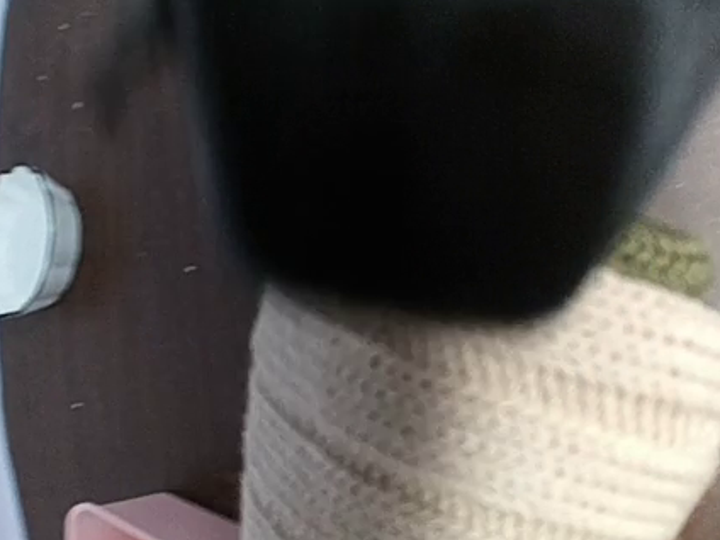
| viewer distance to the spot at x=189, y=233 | 0.422 m |
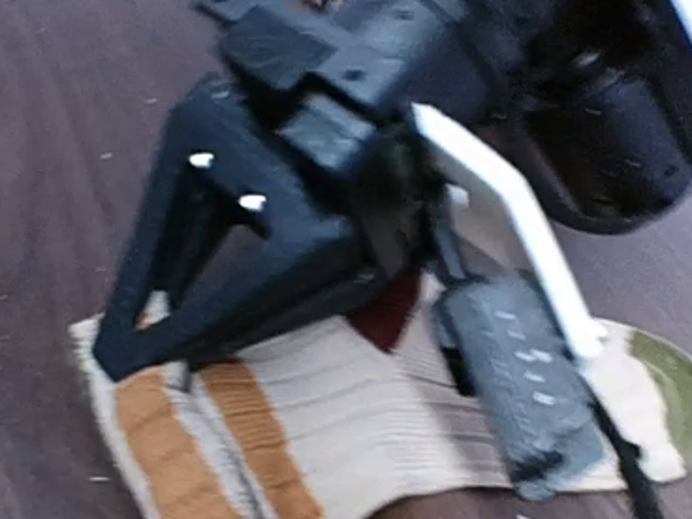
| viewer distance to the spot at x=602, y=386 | 0.239 m |
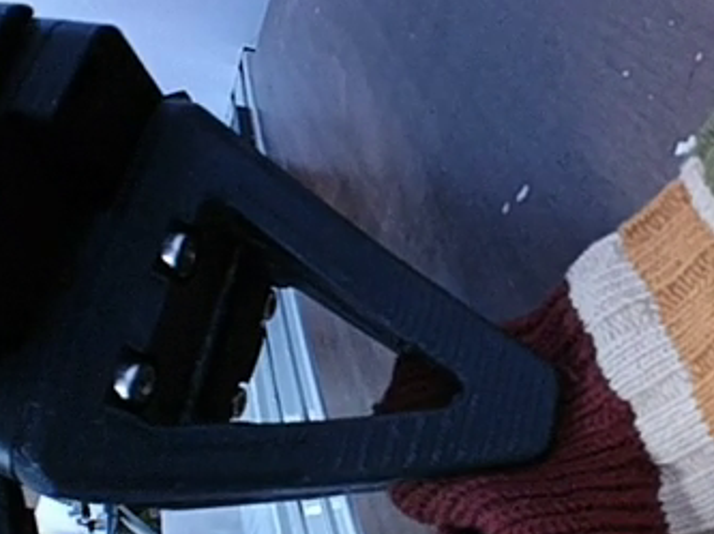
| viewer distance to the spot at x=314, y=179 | 0.331 m |
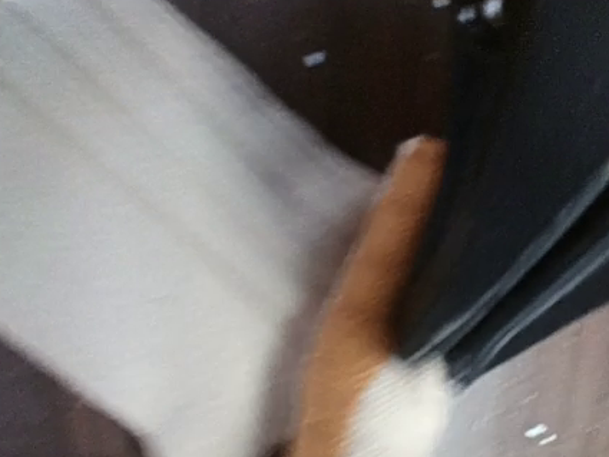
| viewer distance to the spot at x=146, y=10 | 0.101 m |
